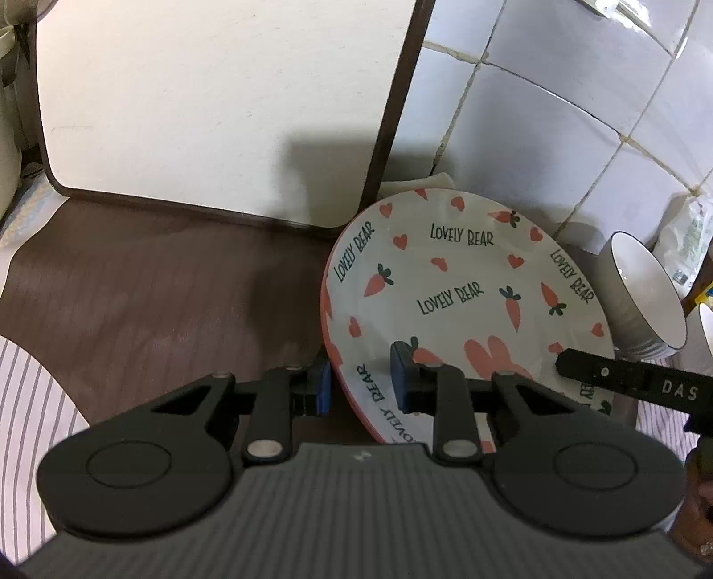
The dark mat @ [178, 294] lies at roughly 17.4 cm from the camera.
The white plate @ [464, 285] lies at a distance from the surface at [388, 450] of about 17.0 cm.
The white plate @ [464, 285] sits 21.5 cm from the camera.
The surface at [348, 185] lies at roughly 19.7 cm from the camera.
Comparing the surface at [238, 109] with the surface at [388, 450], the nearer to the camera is the surface at [388, 450].
